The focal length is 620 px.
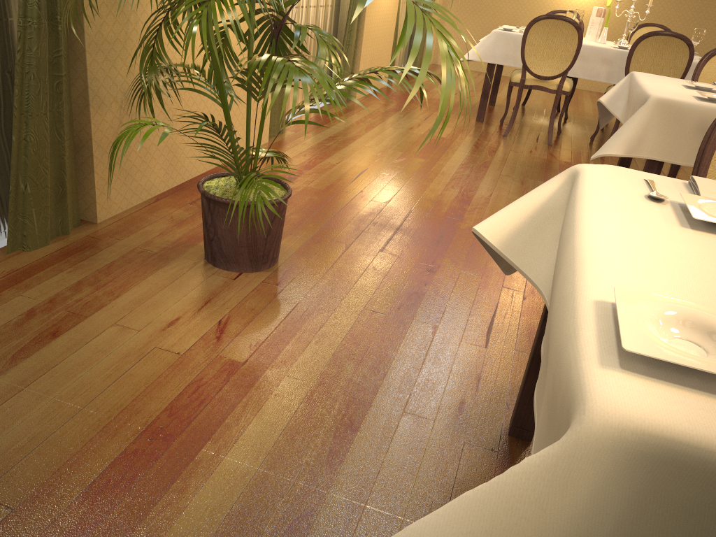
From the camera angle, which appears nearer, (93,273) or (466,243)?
(93,273)

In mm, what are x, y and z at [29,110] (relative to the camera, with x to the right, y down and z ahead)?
(-1134, -546, 2137)

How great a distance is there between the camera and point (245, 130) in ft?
12.0

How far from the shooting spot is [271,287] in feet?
7.44

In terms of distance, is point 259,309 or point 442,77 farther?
point 259,309

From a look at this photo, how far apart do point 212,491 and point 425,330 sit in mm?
974

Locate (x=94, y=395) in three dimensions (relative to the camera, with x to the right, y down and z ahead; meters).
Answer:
(-0.69, 0.33, 1.62)

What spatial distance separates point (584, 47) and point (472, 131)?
1.11 metres

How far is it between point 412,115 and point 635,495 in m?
5.02

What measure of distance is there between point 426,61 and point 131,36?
1.44 meters

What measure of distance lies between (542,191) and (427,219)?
5.67ft

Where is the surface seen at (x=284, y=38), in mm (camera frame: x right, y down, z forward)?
(-285, -899, 2419)

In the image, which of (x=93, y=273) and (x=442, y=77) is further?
(x=93, y=273)

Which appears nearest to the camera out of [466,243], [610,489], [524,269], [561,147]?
[610,489]

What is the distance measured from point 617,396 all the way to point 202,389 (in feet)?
4.33

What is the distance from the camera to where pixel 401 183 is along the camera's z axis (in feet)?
11.7

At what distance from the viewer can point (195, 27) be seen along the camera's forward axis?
5.20 ft

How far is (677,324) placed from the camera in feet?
2.34

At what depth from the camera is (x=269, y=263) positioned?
7.83 feet

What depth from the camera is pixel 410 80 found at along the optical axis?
277 inches

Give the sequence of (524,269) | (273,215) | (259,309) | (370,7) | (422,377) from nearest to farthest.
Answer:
(524,269), (422,377), (259,309), (273,215), (370,7)

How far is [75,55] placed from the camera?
2.30m

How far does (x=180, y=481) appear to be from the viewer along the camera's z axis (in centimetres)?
140
